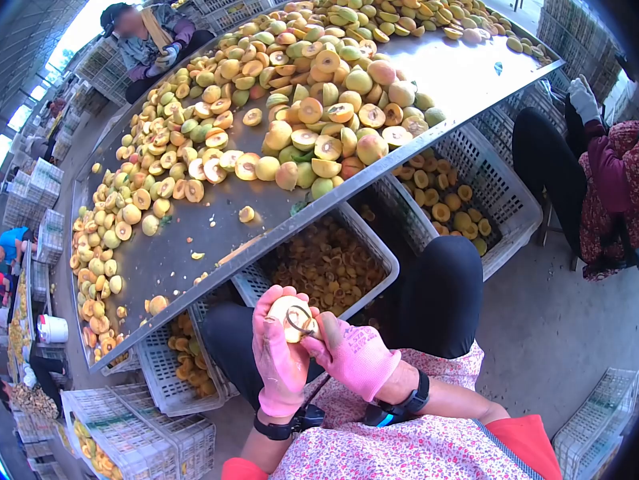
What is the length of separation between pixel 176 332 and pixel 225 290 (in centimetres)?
29.1

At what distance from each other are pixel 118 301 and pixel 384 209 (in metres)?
0.952

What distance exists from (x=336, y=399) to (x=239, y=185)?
0.512 m

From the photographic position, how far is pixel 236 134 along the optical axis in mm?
627

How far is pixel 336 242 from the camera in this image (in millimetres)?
794

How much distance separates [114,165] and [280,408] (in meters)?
1.192

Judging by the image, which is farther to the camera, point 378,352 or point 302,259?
point 302,259

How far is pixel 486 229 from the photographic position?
2.385 ft

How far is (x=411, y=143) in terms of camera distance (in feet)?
1.398

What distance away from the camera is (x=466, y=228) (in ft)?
2.417

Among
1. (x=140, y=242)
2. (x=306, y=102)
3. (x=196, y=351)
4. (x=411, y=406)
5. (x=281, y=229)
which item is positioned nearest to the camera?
(x=411, y=406)

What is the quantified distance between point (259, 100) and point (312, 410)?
2.441 ft

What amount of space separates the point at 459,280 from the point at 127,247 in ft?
2.862

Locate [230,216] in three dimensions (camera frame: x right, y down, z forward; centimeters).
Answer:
(-20.1, -5.3, 53.0)

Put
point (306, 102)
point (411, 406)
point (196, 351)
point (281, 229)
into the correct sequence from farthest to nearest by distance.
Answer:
point (196, 351)
point (306, 102)
point (281, 229)
point (411, 406)

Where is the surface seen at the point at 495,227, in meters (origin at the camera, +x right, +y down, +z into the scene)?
(0.647, -0.051, 0.734)

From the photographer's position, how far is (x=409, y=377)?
0.274 m

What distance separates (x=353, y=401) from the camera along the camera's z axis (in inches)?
12.99

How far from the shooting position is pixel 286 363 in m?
0.277

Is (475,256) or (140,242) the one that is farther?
(140,242)

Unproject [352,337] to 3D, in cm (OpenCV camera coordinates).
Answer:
(4.2, 12.1, 28.9)

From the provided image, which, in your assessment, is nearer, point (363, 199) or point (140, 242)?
point (140, 242)

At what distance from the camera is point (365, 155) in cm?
45.7
